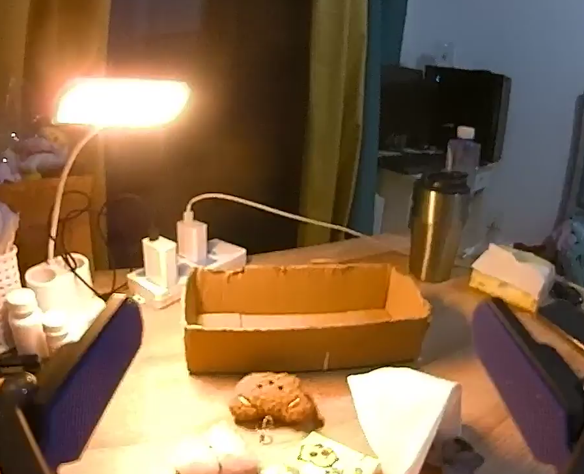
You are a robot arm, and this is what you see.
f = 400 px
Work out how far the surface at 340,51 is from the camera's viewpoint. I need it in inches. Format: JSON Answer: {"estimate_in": 40.6}
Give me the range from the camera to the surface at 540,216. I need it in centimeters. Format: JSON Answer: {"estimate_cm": 196.2}
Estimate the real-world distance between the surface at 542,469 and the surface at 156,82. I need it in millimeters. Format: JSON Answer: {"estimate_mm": 502}
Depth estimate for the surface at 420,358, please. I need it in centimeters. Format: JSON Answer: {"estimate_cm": 44.0}
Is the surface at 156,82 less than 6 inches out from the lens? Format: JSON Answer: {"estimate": false}
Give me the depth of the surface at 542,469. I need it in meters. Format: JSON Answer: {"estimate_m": 0.267}
